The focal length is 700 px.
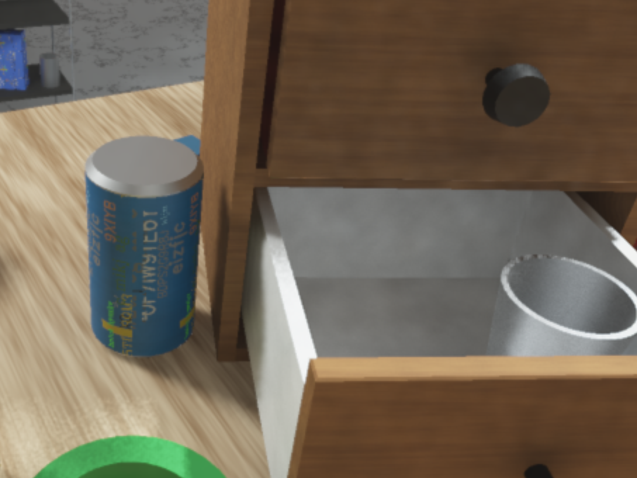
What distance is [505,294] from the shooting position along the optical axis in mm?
366

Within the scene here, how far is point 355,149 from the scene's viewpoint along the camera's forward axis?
1.145ft

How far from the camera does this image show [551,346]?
35.4 cm

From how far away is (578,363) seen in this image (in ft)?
0.951

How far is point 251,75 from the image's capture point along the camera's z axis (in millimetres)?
327

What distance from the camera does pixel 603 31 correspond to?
34.1 centimetres

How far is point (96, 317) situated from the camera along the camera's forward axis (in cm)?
41.0

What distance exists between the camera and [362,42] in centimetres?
31.8

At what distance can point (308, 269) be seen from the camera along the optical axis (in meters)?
0.487
